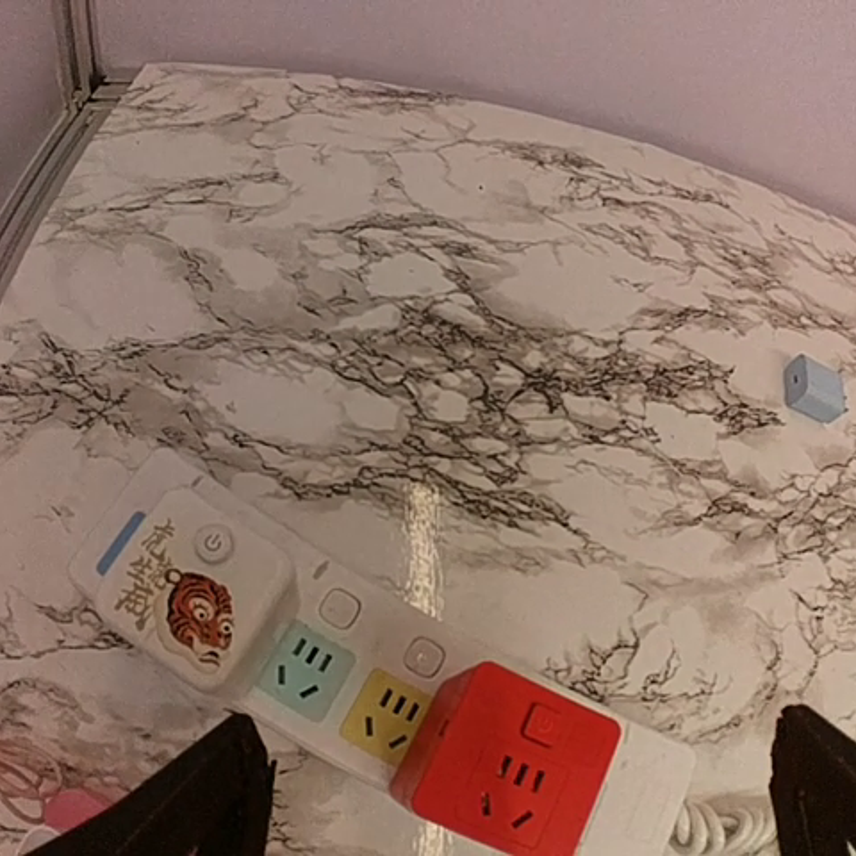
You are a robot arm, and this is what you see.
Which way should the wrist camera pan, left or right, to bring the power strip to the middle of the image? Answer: left
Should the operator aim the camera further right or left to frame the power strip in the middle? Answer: left
